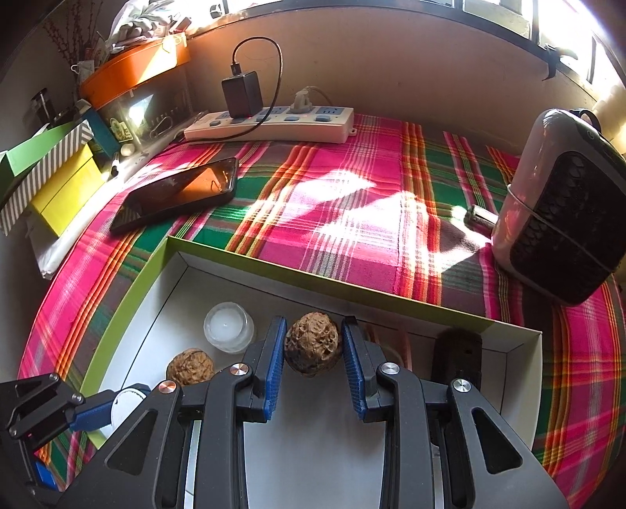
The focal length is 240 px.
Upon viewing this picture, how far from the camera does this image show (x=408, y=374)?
74 mm

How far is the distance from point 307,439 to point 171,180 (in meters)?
0.282

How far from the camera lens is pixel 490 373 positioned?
0.105 m

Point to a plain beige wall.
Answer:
[391,58]

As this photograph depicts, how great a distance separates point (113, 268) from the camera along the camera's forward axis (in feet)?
0.592

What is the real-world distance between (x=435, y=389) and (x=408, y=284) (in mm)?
88

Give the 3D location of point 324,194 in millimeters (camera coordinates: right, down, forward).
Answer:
(11, -60, 206)

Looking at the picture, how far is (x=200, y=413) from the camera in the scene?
6.4 cm

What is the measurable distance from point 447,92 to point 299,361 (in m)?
0.417

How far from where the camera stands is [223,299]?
15.1 cm

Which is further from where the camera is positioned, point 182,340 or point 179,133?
point 179,133

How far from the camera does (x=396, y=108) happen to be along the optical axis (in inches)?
12.82

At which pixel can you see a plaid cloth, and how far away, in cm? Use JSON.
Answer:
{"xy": [352, 204], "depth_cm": 19.6}

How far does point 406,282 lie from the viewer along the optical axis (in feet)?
0.492

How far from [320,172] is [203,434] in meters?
0.228

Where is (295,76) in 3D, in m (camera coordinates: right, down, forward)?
(-0.028, -0.335, 0.338)

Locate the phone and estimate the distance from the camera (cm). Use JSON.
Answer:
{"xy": [176, 192], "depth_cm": 21.7}

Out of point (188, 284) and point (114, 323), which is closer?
point (114, 323)

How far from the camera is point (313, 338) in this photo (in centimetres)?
10.2

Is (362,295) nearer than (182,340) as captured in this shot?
Yes
